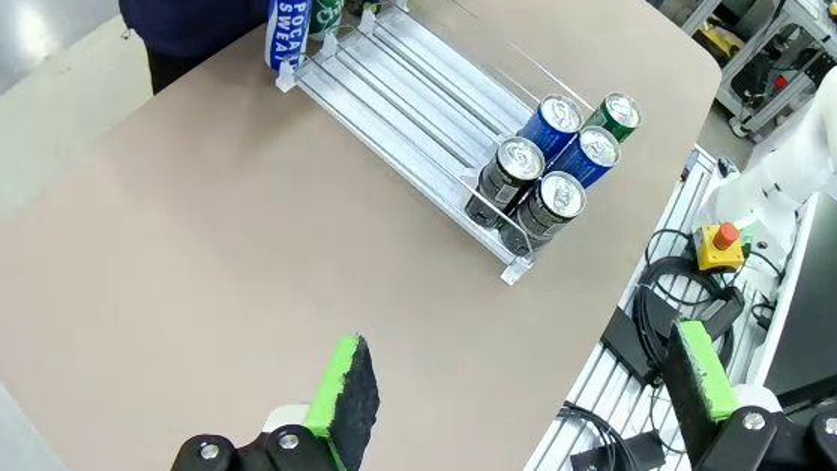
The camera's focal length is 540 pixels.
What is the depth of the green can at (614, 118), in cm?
63.0
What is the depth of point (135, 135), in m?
0.540
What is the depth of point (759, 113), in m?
2.347
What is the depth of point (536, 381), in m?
0.573
